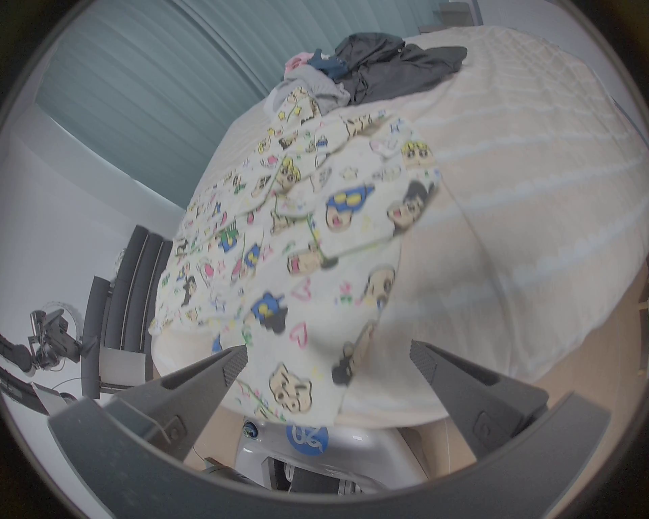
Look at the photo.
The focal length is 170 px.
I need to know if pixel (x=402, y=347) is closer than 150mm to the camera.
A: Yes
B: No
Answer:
A
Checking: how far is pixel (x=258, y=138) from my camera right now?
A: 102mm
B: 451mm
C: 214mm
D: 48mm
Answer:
B
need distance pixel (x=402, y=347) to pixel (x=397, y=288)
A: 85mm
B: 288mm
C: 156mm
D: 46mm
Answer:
D
